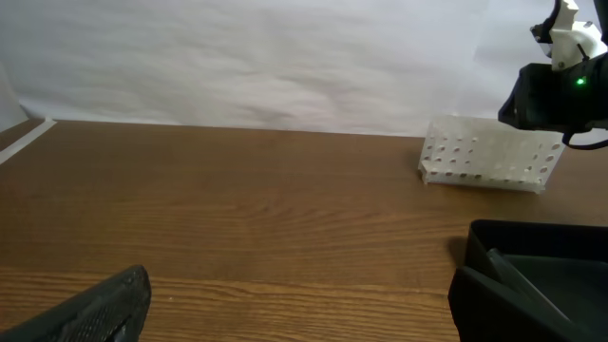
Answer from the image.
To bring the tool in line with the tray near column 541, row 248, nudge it right.
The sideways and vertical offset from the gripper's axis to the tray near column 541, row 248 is 263 mm right and 151 mm down.
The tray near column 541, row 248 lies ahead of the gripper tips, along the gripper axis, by 200 mm.
